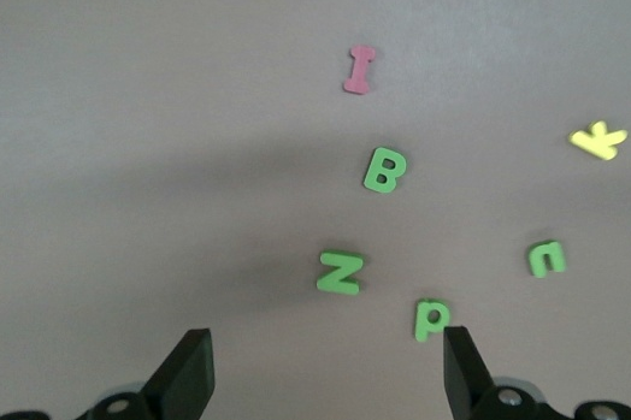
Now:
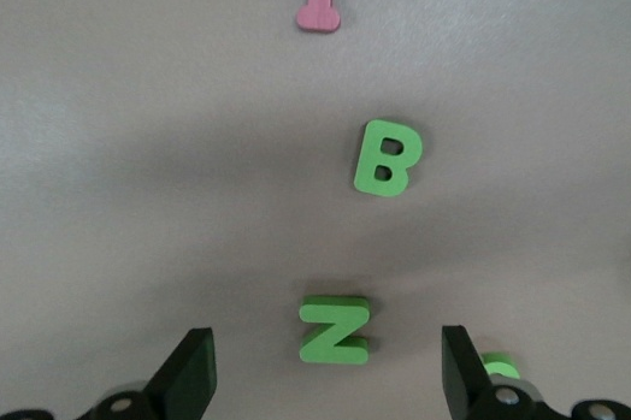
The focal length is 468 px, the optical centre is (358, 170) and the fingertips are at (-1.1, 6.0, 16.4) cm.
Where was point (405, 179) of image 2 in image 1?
[394, 184]
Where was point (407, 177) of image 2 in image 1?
[395, 183]
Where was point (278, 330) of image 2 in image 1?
[304, 269]
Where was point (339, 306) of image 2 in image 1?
[345, 256]
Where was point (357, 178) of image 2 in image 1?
[366, 180]
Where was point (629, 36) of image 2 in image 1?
[530, 118]
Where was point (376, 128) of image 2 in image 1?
[381, 152]
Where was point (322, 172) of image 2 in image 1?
[345, 174]
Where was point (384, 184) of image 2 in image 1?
[382, 185]
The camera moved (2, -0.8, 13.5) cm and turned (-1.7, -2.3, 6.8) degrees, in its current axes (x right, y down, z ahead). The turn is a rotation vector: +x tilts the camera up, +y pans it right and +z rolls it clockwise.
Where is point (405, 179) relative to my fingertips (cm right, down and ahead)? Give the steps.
In image 1: (394, 184)
Lens distortion: small, but the shift is too small to rely on once the turn is undone
Estimated depth ~ 19.4 cm
Right of the camera = (x - centre x) * depth / focal length = (405 - 358) * 19.4 / 468 = 1.9 cm
Down from the camera = (y - centre y) * depth / focal length = (179 - 170) * 19.4 / 468 = 0.4 cm
Offset = (right, down, depth) - fingertips = (1.9, 0.4, 19.4) - (-1.1, 6.0, 16.4) = (3.0, -5.6, 3.0) cm
Between the fingers? no
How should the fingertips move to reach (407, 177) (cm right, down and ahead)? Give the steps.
In image 1: (395, 183)
Lens distortion: small, but the shift is too small to rely on once the turn is undone
Estimated depth ~ 19.4 cm
Right of the camera = (x - centre x) * depth / focal length = (407 - 358) * 19.4 / 468 = 2.0 cm
Down from the camera = (y - centre y) * depth / focal length = (177 - 170) * 19.4 / 468 = 0.3 cm
Offset = (right, down, depth) - fingertips = (2.0, 0.3, 19.4) - (-1.1, 6.0, 16.4) = (3.1, -5.7, 3.0) cm
Between the fingers? no
